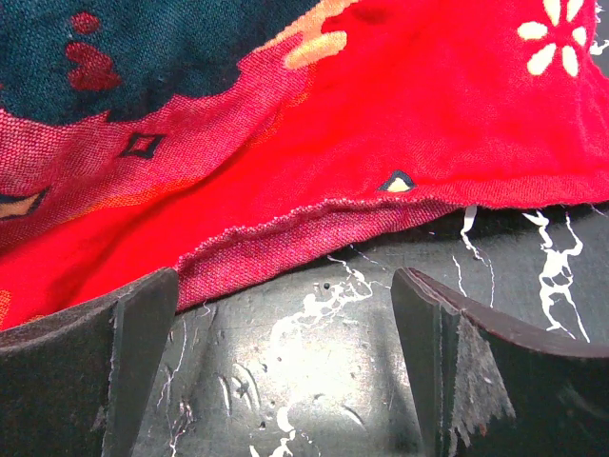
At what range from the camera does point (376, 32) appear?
0.585ft

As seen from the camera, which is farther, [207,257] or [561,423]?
[207,257]

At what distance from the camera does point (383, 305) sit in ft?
0.61

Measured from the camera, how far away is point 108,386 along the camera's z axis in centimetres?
9.4

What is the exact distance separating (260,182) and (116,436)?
12.7 centimetres

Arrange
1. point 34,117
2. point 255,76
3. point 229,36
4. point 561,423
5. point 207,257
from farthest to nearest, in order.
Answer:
1. point 207,257
2. point 255,76
3. point 229,36
4. point 34,117
5. point 561,423

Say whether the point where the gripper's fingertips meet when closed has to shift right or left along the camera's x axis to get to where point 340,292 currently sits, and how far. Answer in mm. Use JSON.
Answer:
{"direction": "right", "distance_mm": 26}

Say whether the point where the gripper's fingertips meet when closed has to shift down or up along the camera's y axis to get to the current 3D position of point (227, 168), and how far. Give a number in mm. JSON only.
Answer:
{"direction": "up", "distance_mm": 49}

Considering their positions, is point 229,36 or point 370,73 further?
point 370,73

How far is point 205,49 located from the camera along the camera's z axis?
0.14 m

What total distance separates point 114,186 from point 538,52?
20.9cm

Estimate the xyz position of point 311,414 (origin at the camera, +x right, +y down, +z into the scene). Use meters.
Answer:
(0.003, 0.080, 0.164)

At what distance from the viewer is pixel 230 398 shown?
0.551 feet

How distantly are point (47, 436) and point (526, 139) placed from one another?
0.21 meters

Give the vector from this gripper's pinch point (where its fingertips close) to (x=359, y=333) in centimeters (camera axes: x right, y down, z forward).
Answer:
(3.4, 3.2, 3.0)

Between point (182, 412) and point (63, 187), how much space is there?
0.355 ft

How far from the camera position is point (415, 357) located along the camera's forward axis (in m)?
0.12

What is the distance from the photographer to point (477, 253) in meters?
0.20

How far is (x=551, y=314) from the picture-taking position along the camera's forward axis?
7.07 inches

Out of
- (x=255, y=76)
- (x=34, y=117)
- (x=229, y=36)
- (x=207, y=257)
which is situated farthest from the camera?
(x=207, y=257)

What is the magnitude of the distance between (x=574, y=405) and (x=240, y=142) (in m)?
0.16

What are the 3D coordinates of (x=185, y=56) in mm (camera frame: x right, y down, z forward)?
(-44, -64, 135)

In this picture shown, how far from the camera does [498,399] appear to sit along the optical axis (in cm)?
7.3

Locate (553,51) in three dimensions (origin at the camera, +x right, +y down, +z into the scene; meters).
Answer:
(0.121, -0.087, 0.180)

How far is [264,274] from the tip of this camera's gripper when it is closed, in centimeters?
4.1

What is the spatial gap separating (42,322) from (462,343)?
0.328 feet

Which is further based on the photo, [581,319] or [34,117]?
[581,319]
